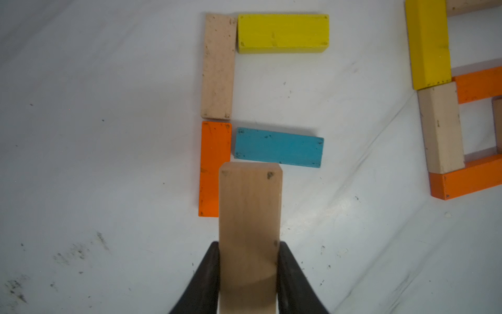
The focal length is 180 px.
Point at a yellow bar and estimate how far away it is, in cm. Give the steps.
Position in the image: (282, 32)
Edge pixels: (237, 33), (329, 33)
Size in the image = 329 - 237 = 92 px
True size ≈ 8.9 cm
Depth = focal length · true size / size in the image = 180 · 8.9 / 92 = 17.4 cm
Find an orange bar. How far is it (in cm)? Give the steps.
Position in the image: (210, 168)
Edge pixels: (213, 216), (217, 122)
Size in the image = √((217 - 213)² + (216 - 122)²) = 94 px
True size ≈ 8.7 cm
Depth = focal length · true size / size in the image = 180 · 8.7 / 94 = 16.7 cm
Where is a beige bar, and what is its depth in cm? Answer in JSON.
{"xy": [218, 66], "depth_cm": 16.3}
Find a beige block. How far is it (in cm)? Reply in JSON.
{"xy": [249, 217], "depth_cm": 7.4}
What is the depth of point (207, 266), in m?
0.075
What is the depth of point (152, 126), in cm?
17.7
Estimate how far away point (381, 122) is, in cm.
19.5
